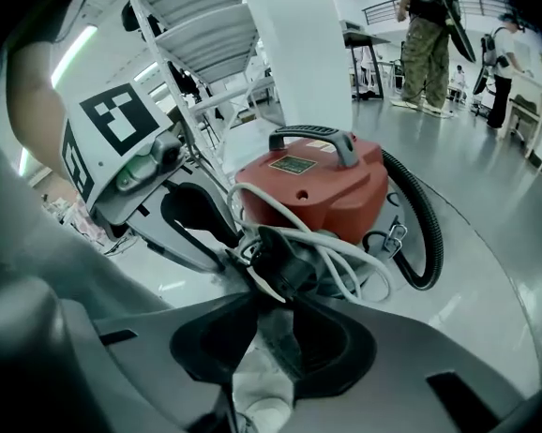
Question: Is the separation between the vacuum cleaner at pixel column 309, row 192 and the camera under 0.085m? Reply YES or NO.
Answer: NO

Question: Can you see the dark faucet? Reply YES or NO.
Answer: NO

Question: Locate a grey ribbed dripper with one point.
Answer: Not in the image

